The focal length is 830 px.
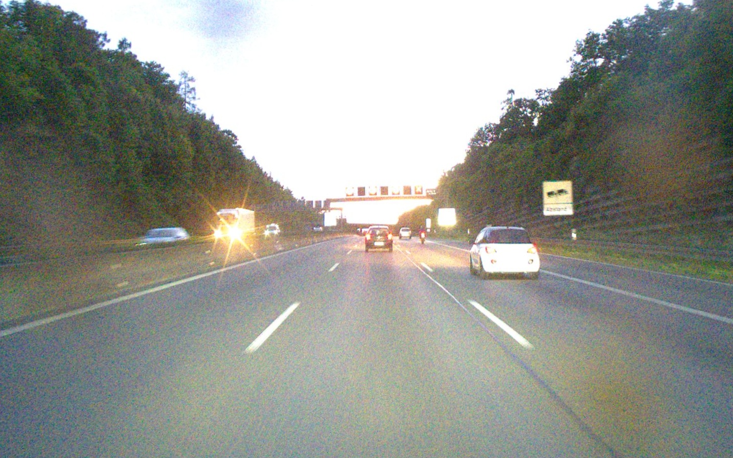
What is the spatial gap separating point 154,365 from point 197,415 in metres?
2.61

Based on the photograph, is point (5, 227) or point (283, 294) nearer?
point (283, 294)

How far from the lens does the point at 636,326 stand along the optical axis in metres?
12.2

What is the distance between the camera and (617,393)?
24.4 feet

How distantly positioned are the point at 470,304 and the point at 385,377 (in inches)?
297

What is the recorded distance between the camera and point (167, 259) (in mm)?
23860

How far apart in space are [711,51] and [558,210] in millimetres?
19226

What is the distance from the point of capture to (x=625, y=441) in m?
5.86

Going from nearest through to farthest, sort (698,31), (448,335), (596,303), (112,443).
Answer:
(112,443) → (448,335) → (596,303) → (698,31)

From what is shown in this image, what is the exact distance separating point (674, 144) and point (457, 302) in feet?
96.9

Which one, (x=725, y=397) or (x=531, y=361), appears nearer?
(x=725, y=397)

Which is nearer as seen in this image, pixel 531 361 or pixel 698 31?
pixel 531 361

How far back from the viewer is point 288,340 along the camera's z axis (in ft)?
35.8

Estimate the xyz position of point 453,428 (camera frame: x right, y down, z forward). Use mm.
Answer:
(650, 1423, 6168)

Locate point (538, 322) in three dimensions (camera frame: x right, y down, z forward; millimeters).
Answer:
(2704, 1400, 12912)

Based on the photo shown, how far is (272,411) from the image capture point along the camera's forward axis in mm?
6796

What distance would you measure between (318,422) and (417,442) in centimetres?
84

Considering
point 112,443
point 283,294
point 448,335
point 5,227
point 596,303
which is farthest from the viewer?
point 5,227

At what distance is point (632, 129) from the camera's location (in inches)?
1989

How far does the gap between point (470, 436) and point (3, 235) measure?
66.5 m

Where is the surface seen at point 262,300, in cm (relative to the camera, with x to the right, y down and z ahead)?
(-209, 137, 1681)

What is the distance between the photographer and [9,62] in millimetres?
77995

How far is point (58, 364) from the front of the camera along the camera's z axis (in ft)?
30.3
